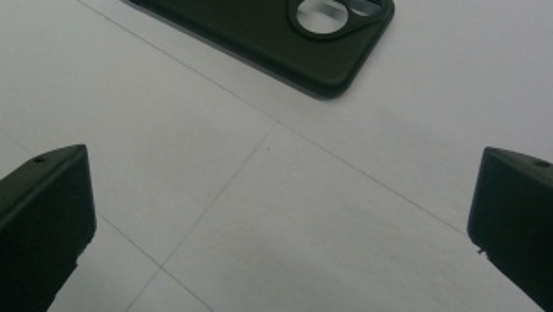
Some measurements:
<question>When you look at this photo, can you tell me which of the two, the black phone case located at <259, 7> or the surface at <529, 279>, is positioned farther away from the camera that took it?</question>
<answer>the black phone case located at <259, 7></answer>
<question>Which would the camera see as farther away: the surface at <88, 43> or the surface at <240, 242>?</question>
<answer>the surface at <88, 43></answer>
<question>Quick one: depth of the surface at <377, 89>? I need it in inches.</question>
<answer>about 8.3 in</answer>
